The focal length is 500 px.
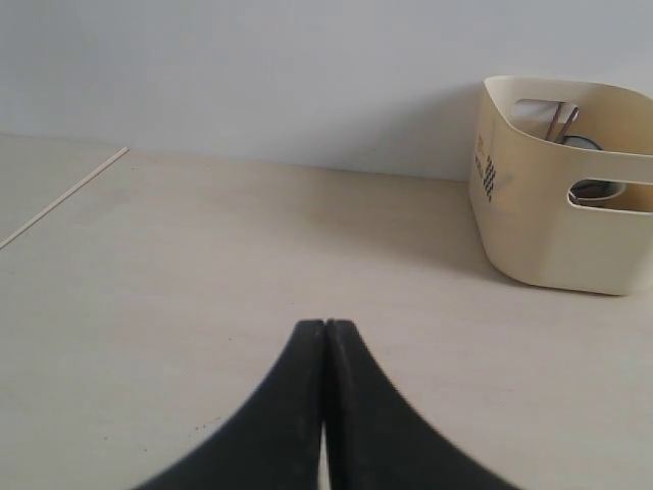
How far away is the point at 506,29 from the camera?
560 millimetres

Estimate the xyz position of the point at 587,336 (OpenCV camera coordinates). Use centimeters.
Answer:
(21.5, 9.3, 41.5)

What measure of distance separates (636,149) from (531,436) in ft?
1.16

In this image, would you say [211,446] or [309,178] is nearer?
[211,446]

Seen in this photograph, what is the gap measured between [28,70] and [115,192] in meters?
0.23

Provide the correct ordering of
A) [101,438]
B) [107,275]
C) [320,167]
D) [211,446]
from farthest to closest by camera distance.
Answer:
[320,167]
[107,275]
[101,438]
[211,446]

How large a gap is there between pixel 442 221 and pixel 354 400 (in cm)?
51.9

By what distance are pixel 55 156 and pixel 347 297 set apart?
1.555 ft

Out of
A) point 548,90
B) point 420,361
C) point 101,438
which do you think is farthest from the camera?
point 548,90

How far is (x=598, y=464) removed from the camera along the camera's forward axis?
0.31 metres

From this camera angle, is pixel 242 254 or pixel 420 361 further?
pixel 242 254

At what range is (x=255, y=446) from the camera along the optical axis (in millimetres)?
67

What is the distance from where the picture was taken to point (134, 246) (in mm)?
503

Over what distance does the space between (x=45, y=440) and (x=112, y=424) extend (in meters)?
0.04

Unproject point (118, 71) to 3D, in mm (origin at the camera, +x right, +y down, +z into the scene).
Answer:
(-266, -194, 655)

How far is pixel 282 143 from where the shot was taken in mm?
677

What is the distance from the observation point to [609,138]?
58.0 centimetres

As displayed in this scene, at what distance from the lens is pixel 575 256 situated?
0.44m

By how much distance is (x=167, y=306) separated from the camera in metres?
0.43

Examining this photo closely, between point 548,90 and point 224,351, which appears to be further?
point 548,90

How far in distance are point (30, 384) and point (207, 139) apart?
41.1 centimetres

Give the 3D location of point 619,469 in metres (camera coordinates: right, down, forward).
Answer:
(0.180, 0.150, 0.308)

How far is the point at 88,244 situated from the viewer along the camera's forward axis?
502 mm
